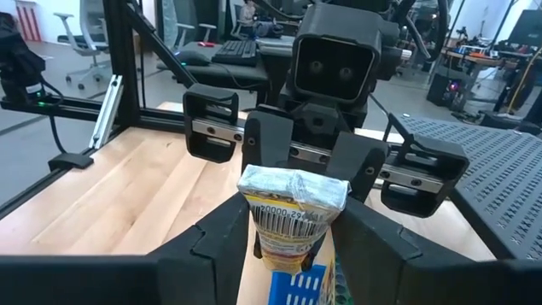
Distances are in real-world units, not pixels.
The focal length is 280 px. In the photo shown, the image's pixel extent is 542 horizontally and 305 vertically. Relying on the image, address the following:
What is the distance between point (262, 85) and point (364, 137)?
30.34 inches

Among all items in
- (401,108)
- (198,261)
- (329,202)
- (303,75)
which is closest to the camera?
(198,261)

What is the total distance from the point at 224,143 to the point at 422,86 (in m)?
5.841

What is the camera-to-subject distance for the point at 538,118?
3190 mm

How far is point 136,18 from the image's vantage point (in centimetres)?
49.8

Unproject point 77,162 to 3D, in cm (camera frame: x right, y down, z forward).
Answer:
(-31.0, 1.6, 43.5)

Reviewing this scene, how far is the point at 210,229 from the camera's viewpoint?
71 millimetres

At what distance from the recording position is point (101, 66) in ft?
10.993

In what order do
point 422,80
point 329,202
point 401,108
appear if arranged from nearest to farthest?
point 329,202
point 401,108
point 422,80

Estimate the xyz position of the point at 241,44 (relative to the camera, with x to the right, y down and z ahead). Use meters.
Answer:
(-0.127, -0.460, 1.179)

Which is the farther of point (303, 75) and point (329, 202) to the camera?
point (303, 75)

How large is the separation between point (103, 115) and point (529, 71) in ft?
14.699

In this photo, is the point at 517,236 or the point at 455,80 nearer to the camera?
the point at 517,236

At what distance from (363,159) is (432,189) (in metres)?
0.060

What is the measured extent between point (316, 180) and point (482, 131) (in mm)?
437

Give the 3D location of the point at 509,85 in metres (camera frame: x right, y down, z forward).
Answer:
(3.023, -0.844, 3.487)

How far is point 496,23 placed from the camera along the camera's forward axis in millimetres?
4028

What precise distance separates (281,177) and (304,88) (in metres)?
0.103

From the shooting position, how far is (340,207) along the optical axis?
9.0cm

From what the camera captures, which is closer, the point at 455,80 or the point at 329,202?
the point at 329,202

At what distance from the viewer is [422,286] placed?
0.053m

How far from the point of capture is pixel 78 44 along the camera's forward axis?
3.054 meters

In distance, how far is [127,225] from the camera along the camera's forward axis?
0.341 metres
